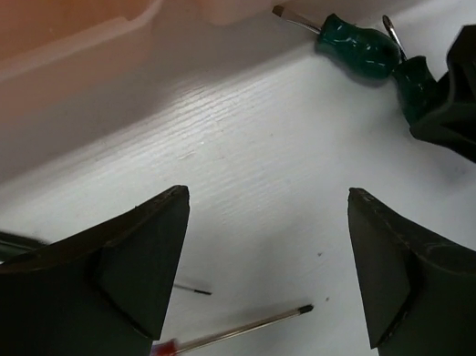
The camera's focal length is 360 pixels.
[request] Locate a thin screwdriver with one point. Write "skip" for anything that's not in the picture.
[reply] column 232, row 334
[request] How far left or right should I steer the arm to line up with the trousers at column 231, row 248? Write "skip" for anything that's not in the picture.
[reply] skip
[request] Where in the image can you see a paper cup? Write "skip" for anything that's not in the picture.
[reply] skip
